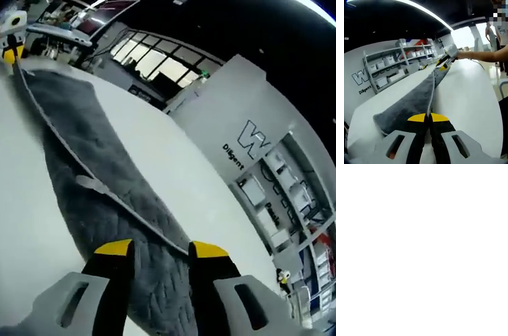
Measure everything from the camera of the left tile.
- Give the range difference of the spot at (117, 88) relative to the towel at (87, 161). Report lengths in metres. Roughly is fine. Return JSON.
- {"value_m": 0.47}
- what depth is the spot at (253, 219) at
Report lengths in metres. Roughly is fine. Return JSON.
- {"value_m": 2.11}
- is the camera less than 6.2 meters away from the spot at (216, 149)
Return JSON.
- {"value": true}
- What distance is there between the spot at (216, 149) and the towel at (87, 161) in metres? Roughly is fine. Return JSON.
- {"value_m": 2.60}
